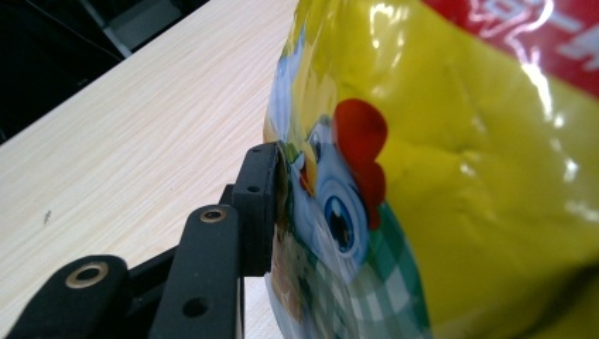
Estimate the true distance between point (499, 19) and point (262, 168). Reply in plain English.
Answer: Point (499, 19) and point (262, 168) are 7.0 centimeters apart.
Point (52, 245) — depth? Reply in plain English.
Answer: The distance from the camera to point (52, 245) is 25.9 centimeters.
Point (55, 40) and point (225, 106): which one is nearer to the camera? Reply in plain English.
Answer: In the depth comparison of point (55, 40) and point (225, 106), the closer one is point (225, 106).
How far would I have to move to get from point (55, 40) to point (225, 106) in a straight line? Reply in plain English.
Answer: A string stretched from point (55, 40) to point (225, 106) would measure 163.5 centimeters.
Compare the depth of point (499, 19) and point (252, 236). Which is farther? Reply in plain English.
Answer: In this photo, of point (499, 19) and point (252, 236), the more distant one is point (252, 236).
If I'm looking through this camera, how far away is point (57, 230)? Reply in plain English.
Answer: From where the picture was taken, point (57, 230) is about 26.8 centimeters away.
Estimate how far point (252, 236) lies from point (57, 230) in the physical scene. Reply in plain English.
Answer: The distance of point (57, 230) from point (252, 236) is about 27.4 centimeters.
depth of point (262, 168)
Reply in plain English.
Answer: The range from the camera to point (262, 168) is 9.7 centimeters.
